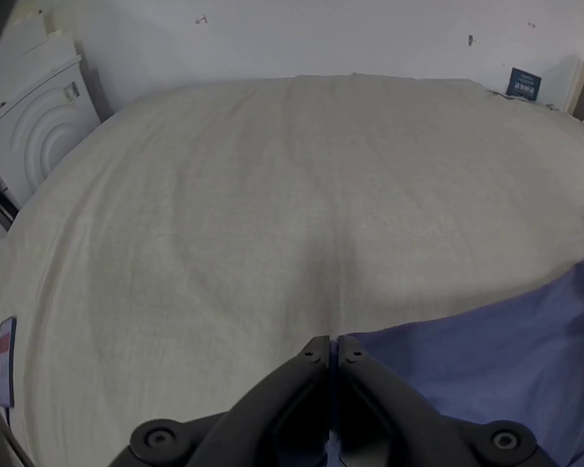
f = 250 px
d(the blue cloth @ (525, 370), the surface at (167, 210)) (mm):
444
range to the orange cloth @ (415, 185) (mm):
not visible
